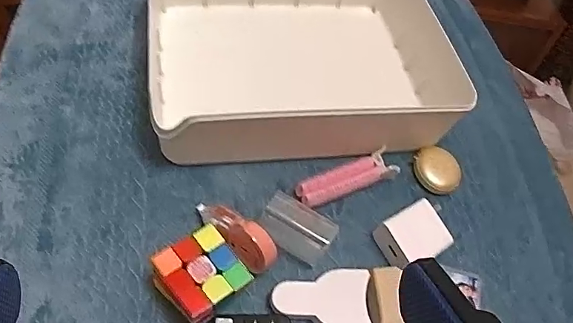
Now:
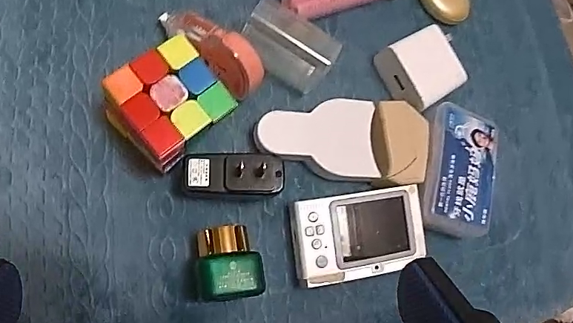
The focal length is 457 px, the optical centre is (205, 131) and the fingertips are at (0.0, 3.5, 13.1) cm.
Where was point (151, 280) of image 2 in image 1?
out of view
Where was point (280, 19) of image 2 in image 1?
[291, 209]
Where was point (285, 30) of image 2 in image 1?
[294, 218]
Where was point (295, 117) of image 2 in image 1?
[302, 286]
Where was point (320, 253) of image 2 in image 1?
out of view
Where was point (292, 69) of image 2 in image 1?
[302, 246]
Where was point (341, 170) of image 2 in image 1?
out of view
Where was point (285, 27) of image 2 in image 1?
[294, 215]
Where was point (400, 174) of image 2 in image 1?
out of view
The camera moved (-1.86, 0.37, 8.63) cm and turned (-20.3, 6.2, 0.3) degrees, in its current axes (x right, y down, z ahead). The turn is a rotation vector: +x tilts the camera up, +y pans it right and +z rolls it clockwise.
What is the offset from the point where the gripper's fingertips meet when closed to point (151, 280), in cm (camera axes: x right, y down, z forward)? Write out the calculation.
Match in image 1: out of view, so can't triangulate
Estimated depth ≈ 27.2 cm
Right of the camera ≈ -3.3 cm
Down from the camera ≈ 9.3 cm
From the fingertips = (right, down, depth) - fingertips = (-3.3, 9.3, 27.2) - (0.0, 3.5, 13.1) = (-3.3, 5.8, 14.1) cm
Between the fingers? no
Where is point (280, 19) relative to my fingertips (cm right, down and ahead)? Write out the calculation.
Match in image 1: (291, 209)
Lens distortion: small
Without the rotation = (291, 209) rotated by (20.3, -6.2, -0.3) degrees = (240, 45)
Disparity in x = 240 - 280 = -40 px
Pixels from centre = 240 - 205 = 35 px
Depth = (focal length × move right - pixels from centre × move ahead) / disparity = (457 × (-1.86) - 35 × 8.63) / (-40) = (-850.02 - 302.05) / (-40) = -1152.07 / (-40) = 28.8 cm
Right of the camera ≈ 4.9 cm
Down from the camera ≈ -7.2 cm
From the fingertips = (right, down, depth) - fingertips = (4.9, -7.2, 28.8) - (0.0, 3.5, 13.1) = (4.9, -10.7, 15.7) cm
Between the fingers? no
